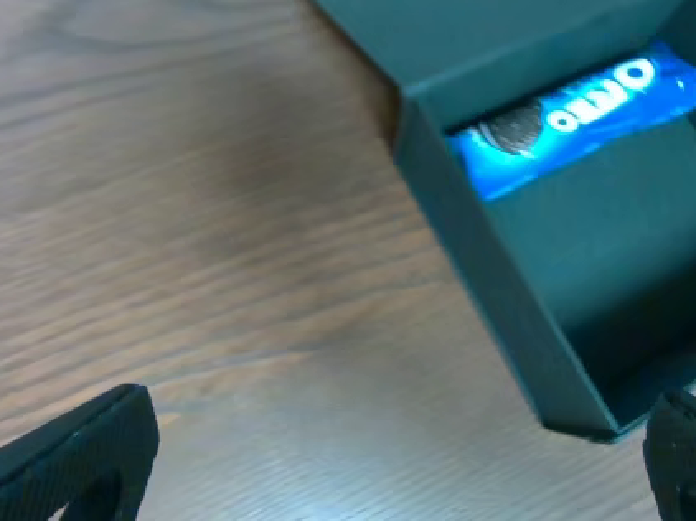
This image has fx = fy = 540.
### I'm aiming for the blue Oreo packet at <518, 144>: left or right from here?
Right.

### Determine if the end effector, advanced 9 centimeters along its pointing direction, would still be short of the blue Oreo packet at <518, 144>.
Yes.

